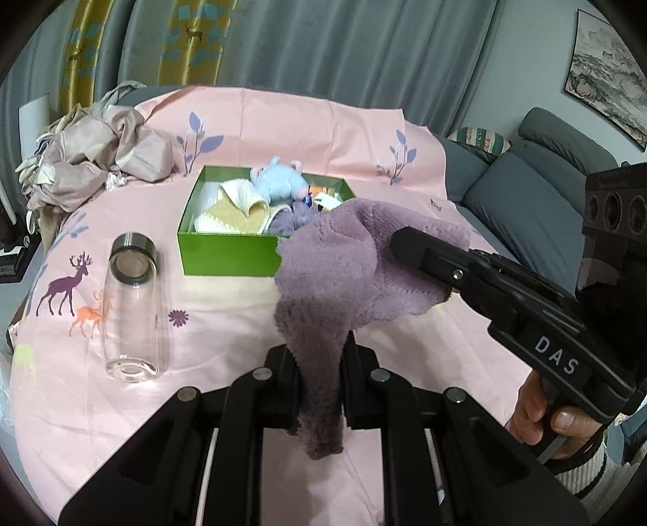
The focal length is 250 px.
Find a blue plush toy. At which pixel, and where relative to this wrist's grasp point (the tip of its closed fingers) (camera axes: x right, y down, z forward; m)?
[279, 182], offset (-0.069, -0.162, 0.237)

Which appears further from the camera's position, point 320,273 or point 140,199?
point 140,199

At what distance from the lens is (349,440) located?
193 millimetres

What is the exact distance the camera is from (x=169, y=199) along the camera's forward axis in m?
0.389

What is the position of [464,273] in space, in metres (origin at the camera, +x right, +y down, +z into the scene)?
(0.062, 0.004, 0.098)

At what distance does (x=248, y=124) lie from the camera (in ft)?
1.692

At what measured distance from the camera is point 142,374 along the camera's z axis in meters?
0.173

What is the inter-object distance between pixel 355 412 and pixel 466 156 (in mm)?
1170

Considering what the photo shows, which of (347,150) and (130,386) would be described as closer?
(130,386)

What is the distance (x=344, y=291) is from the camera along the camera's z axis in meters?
0.091

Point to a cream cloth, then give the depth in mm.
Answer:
(239, 206), 325 mm

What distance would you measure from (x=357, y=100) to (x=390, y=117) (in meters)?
0.444

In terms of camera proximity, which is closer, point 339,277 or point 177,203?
point 339,277

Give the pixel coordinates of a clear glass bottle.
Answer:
(132, 308)

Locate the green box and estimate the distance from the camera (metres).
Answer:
(231, 253), 0.283 metres

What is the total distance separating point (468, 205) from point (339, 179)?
747 mm

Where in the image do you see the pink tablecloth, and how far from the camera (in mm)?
[227,316], 268 mm

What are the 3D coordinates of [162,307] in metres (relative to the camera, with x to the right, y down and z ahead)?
(-0.192, 0.051, 0.246)

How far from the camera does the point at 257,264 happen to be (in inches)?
12.10

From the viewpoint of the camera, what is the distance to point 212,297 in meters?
0.280

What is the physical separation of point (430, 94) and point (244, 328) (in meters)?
1.508

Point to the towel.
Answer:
[344, 259]

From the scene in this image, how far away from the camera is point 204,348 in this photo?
0.755 ft
